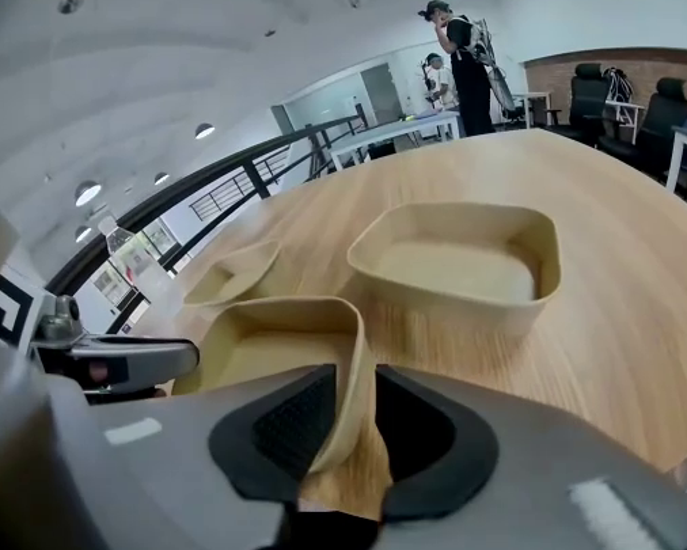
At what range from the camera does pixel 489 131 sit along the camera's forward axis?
1.446 m

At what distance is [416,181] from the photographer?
1.180 ft

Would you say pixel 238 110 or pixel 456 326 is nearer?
pixel 456 326

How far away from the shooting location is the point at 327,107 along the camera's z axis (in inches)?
177.30

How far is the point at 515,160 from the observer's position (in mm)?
282

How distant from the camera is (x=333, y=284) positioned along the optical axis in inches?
9.01

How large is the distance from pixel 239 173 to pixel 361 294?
6403 mm

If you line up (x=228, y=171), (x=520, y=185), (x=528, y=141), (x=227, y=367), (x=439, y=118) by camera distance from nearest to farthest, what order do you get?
(x=227, y=367)
(x=520, y=185)
(x=528, y=141)
(x=228, y=171)
(x=439, y=118)

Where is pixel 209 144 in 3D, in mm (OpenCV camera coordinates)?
(-3792, -3565, 4547)

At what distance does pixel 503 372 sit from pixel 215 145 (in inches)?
270.26

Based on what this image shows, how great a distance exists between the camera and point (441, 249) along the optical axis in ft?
0.643

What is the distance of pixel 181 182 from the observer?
663 millimetres

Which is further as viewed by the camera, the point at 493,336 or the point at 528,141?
the point at 528,141

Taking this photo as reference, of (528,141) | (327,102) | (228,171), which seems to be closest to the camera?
(528,141)

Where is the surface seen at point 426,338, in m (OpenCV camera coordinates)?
(0.061, 0.048, 0.141)

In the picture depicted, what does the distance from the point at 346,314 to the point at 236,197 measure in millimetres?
6885

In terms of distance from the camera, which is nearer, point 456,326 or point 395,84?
point 456,326

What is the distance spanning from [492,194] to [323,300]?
0.276 metres

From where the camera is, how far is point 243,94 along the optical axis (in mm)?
3644

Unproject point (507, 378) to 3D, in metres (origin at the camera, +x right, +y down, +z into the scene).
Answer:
(0.099, 0.065, 0.097)

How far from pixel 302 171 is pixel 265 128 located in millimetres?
2004

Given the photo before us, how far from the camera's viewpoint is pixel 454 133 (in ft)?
4.231

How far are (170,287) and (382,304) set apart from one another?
24.96 inches
